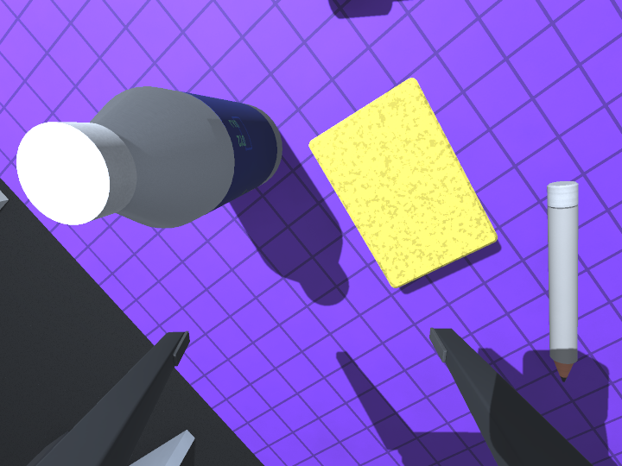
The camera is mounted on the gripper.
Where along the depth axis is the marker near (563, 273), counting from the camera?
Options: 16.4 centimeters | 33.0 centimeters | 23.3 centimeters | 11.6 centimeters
23.3 centimeters
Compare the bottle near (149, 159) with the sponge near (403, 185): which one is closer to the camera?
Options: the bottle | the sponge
the bottle
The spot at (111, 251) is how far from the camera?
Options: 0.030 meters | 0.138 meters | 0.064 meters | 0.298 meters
0.298 meters
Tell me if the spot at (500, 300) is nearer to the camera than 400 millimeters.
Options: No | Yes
Yes
